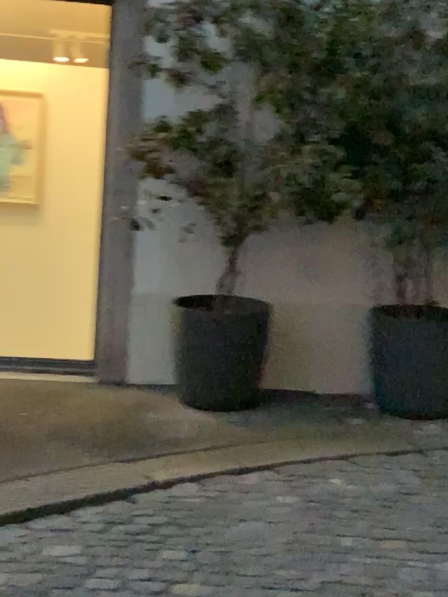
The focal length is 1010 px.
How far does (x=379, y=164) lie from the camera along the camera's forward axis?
4750 millimetres

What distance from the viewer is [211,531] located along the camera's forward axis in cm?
359

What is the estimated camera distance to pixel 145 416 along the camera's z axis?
495cm

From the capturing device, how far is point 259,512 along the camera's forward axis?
12.4ft

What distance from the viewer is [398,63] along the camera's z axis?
4.77 m

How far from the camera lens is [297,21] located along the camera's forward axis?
4653 mm

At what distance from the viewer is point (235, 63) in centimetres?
478

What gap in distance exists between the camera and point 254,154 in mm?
4859

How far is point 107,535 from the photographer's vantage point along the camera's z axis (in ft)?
11.5
